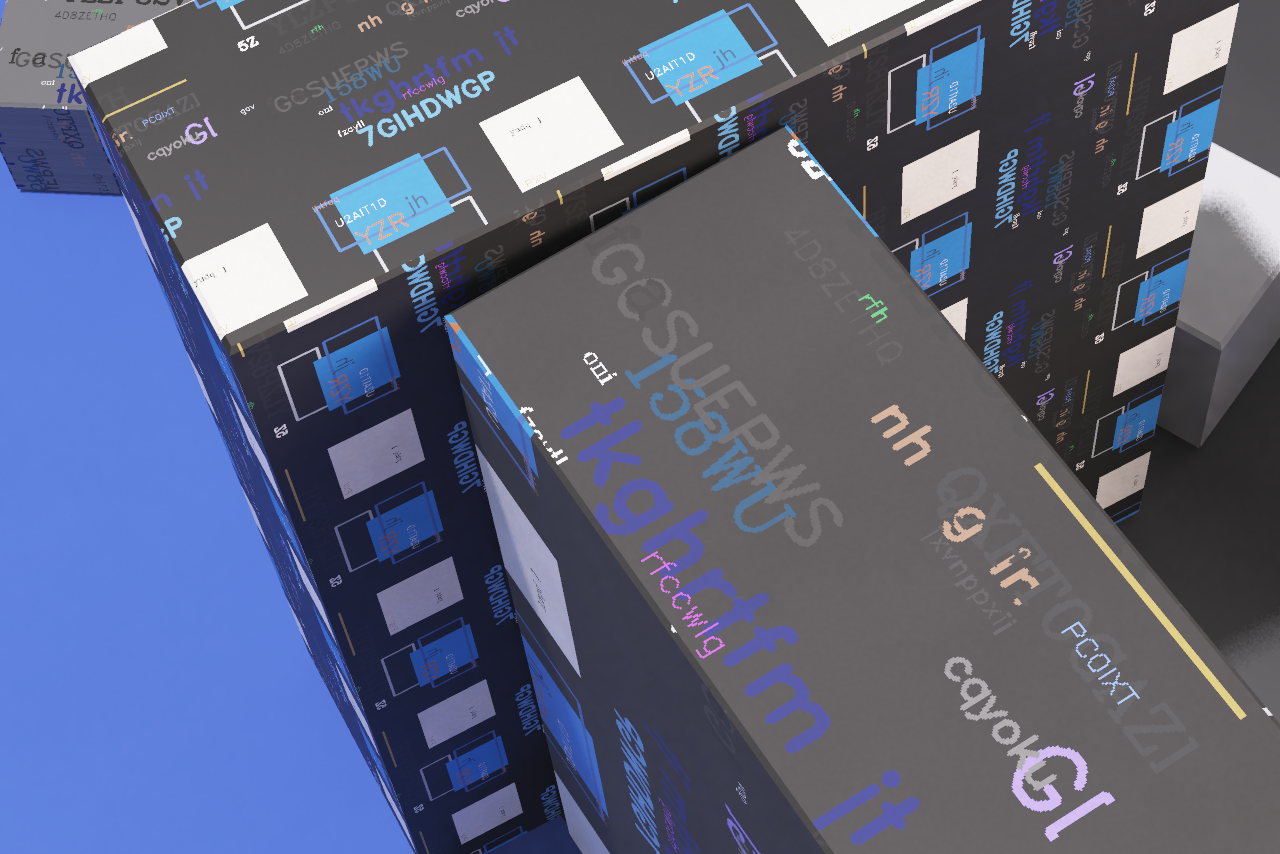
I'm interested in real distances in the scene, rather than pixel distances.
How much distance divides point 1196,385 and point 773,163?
21.2 centimetres

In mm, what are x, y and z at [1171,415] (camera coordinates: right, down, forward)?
(116, -3, 609)

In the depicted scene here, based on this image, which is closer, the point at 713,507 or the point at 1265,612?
the point at 713,507

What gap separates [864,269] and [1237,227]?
0.703 feet

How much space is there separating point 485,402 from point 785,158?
2.22 inches

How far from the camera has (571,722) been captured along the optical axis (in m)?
0.494

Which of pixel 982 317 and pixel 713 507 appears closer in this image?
pixel 713 507

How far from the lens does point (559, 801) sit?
22.60 inches

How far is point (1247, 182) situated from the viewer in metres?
0.594

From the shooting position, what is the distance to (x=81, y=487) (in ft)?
2.058

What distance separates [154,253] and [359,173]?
56 millimetres

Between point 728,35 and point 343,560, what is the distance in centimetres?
10.8

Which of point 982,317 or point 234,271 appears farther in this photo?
point 982,317

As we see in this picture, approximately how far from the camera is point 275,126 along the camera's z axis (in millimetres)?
407

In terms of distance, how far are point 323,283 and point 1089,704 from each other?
12.1 centimetres

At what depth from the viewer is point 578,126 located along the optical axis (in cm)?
40.3

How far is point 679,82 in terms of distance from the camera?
0.406 metres

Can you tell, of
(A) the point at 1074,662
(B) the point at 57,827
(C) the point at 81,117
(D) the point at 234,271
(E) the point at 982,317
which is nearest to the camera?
(A) the point at 1074,662

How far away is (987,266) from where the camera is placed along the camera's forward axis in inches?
18.89

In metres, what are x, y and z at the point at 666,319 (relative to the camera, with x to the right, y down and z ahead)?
(0.004, -0.015, 0.395)

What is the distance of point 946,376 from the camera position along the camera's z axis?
38.8 cm

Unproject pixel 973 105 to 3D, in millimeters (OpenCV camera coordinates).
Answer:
(52, -50, 435)

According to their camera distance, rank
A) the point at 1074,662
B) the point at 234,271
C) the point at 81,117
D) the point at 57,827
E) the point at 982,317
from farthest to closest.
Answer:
the point at 81,117 > the point at 57,827 > the point at 982,317 > the point at 234,271 > the point at 1074,662
